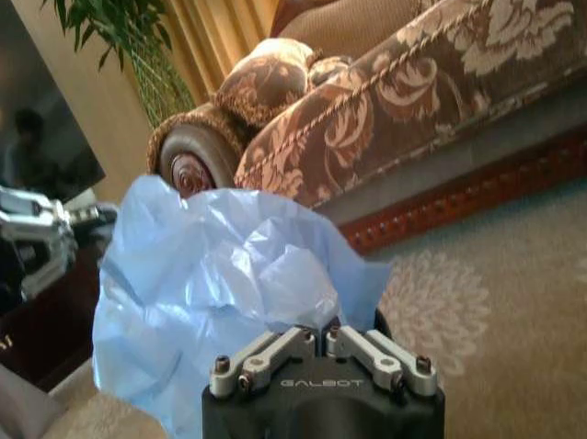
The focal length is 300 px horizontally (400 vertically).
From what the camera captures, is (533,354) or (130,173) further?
(130,173)

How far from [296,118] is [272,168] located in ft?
0.411

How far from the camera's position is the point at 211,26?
2390 millimetres

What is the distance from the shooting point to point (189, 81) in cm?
257.5

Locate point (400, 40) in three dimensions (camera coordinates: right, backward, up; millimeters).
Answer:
(251, -700, 315)

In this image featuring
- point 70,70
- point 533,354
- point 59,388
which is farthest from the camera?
point 70,70

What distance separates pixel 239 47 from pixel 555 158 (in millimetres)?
2176

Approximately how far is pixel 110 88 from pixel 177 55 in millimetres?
552

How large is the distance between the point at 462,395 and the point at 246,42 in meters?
2.305

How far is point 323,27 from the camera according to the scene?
1.528 m

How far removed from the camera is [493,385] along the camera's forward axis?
53.1 cm

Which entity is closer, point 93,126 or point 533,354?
point 533,354

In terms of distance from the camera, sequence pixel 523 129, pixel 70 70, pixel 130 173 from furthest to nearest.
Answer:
pixel 130 173
pixel 70 70
pixel 523 129

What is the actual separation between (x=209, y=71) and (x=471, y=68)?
229.8 cm

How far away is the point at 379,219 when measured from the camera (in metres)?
0.872

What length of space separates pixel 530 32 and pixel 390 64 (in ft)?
0.865

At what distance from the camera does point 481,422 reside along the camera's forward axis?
49.8 cm

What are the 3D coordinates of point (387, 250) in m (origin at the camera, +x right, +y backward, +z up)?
(0.321, -1.013, -0.079)

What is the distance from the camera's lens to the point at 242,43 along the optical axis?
7.710 feet

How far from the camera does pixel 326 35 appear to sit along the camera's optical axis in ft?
4.978

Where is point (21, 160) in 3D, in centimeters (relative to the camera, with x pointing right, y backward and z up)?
(-176.7, -195.1, 28.9)

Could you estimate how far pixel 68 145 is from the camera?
6.911 feet

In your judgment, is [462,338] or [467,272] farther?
[467,272]
